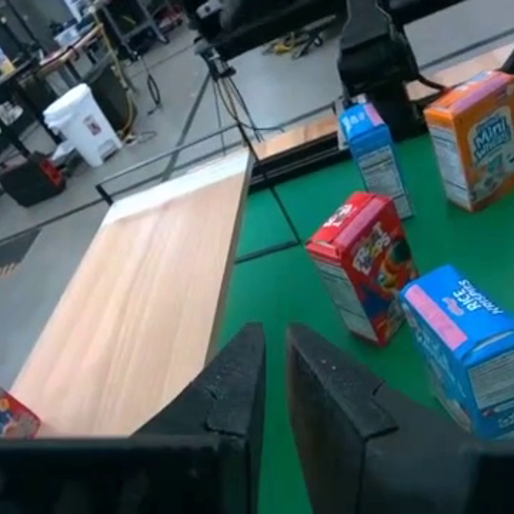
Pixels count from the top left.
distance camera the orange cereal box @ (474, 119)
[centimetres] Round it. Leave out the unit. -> 43
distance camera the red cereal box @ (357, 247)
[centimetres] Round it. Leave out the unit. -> 37
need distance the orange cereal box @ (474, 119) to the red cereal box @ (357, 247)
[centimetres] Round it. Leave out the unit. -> 19
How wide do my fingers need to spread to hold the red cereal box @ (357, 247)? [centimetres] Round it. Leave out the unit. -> 8
